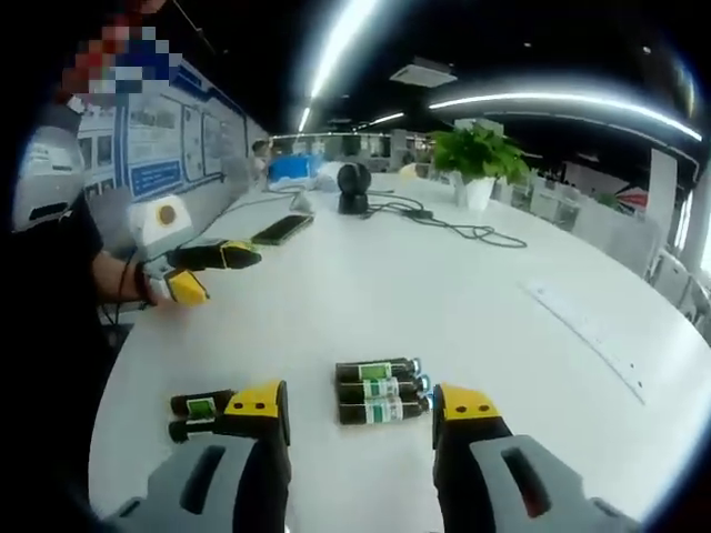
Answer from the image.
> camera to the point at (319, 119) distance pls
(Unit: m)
4.97
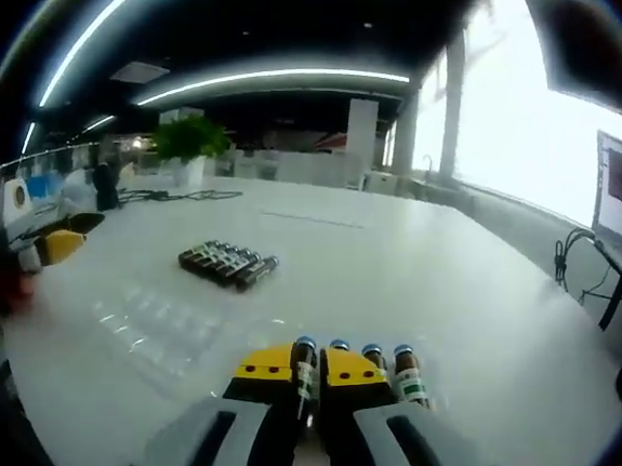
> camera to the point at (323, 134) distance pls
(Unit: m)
5.00
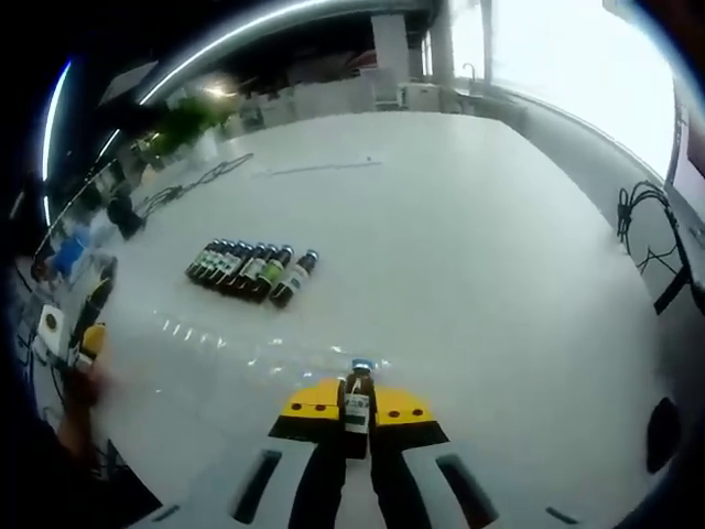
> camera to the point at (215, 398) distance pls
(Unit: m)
0.15
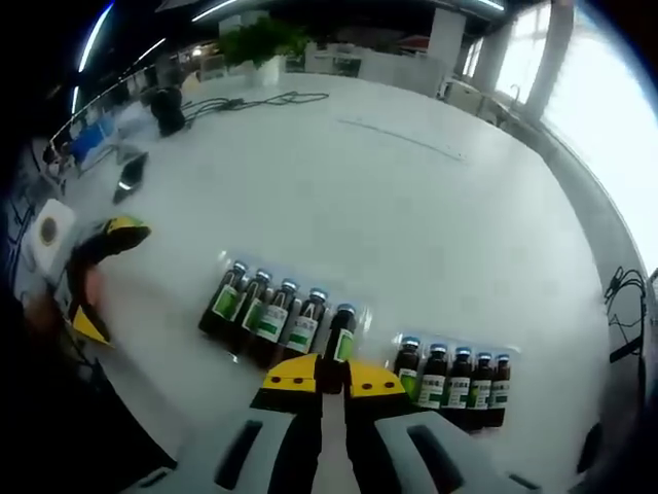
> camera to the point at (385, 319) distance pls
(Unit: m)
0.18
